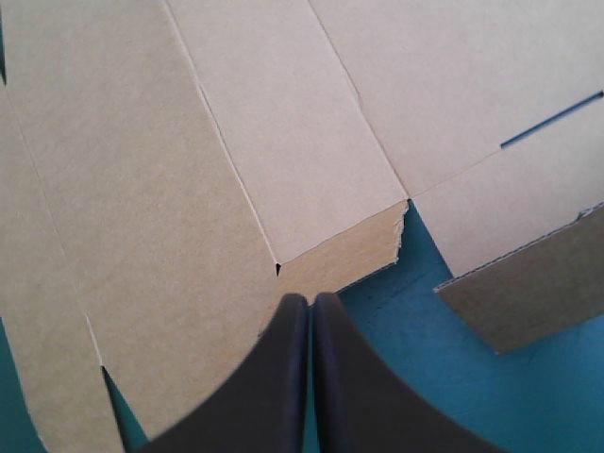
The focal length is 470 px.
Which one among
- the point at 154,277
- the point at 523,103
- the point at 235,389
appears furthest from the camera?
the point at 154,277

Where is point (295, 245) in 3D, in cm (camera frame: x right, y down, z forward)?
(-0.3, 2.9, 32.1)

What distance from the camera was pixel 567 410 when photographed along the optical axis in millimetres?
253

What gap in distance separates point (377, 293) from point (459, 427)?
236mm

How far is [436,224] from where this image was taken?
0.938ft

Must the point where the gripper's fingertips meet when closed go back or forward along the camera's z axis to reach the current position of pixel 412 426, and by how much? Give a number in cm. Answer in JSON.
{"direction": "back", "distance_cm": 5.7}

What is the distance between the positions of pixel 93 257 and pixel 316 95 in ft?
0.75

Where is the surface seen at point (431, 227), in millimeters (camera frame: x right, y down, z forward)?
(80, 14, 287)

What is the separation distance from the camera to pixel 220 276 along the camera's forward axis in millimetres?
342

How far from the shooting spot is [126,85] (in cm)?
39.0

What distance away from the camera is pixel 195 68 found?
366 mm

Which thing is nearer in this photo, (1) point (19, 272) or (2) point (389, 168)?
(2) point (389, 168)

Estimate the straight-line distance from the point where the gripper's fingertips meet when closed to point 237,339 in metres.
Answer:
0.23

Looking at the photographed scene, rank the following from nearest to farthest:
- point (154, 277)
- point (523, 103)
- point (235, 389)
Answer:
point (235, 389) → point (523, 103) → point (154, 277)

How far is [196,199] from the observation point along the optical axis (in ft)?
1.17

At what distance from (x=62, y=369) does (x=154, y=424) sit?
10.5 cm

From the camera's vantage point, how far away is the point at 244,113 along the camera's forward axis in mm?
346

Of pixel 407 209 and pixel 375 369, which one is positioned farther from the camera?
pixel 407 209

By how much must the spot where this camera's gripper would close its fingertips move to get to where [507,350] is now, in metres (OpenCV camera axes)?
(0.115, 0.050, 0.143)

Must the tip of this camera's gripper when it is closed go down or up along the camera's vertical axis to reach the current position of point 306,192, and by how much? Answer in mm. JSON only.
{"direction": "up", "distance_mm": 40}

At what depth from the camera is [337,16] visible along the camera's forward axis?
32.7 cm

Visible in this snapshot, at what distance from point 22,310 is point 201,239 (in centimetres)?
20.3

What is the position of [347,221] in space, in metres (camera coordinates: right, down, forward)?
(0.031, 0.011, 0.308)

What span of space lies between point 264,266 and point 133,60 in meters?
0.21

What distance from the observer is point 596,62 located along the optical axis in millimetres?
262

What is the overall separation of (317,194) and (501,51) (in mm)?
143
